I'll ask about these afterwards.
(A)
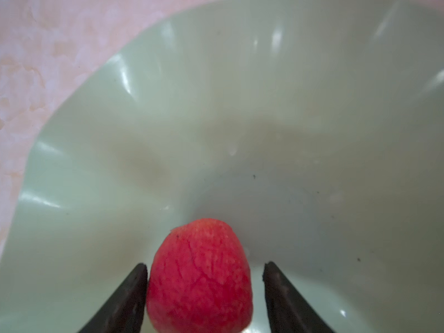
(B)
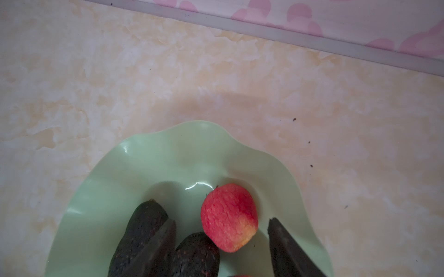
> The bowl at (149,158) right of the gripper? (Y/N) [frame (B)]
N.
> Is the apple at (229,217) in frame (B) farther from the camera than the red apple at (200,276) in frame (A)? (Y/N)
Y.
